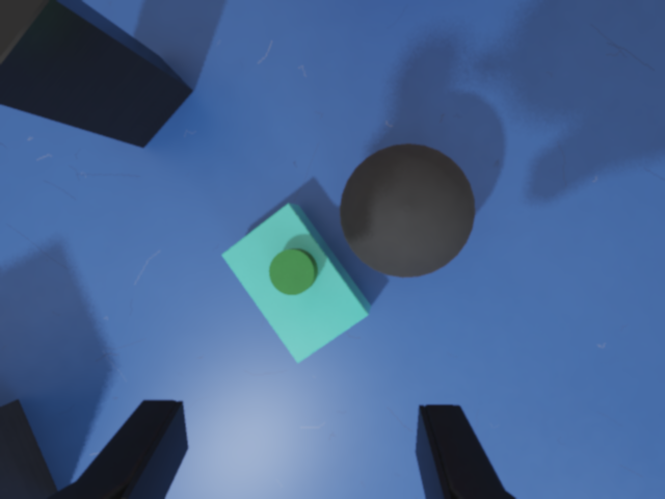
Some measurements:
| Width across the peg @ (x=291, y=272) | 0.8 in |
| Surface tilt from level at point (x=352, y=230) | 55 deg |
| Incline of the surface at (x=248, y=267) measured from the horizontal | 0 deg |
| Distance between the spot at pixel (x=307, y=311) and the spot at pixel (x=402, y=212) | 2.9 in |
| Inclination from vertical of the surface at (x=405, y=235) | 68 deg |
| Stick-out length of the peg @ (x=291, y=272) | 0.4 in |
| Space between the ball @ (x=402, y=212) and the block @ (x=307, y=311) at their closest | 0.5 in |
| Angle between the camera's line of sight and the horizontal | 81 deg |
